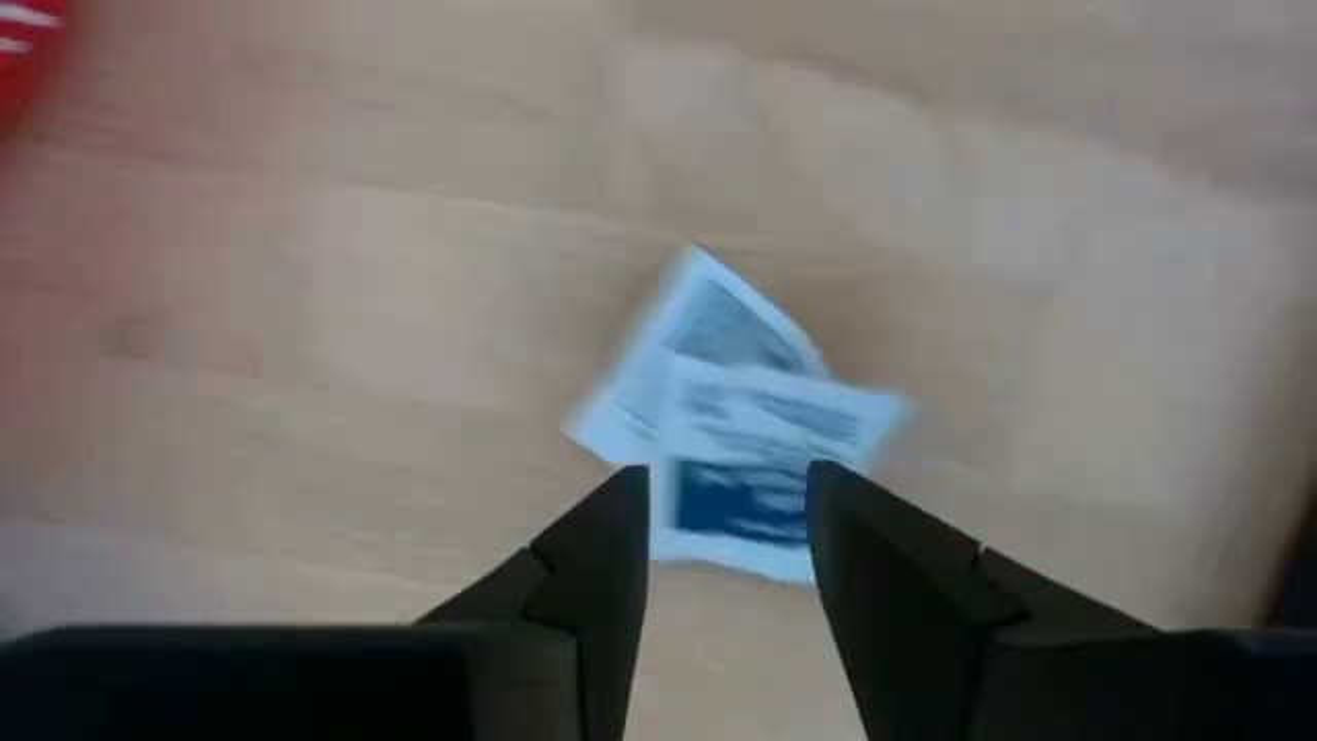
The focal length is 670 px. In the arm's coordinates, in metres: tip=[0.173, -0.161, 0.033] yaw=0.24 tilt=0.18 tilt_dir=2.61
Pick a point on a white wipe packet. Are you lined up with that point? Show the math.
White wipe packet: pixel (756, 420)
Going straight down, the gripper lands at: (729, 436)
Gap right in the picture: about 0.005 m
Gap up in the picture: about 0.003 m
Picture right, in the arm's axes = (cos(yaw), sin(yaw)) = (cos(0.24), sin(0.24)) = (0.971, 0.238)
Picture up, in the arm's axes = (-sin(yaw), cos(yaw)) = (-0.238, 0.971)
Move = gap right * picture right + gap up * picture up = 0.005 * (0.971, 0.238) + 0.003 * (-0.238, 0.971) = (0.004, 0.004) m
Target = tip + move = (0.173, -0.161) + (0.004, 0.004) = (0.177, -0.157) m
Distance to move = sqrt(0.004^2 + 0.004^2) = 0.006 m
Lined up (within 0.02 m)? 0.006 < 0.02, so yes
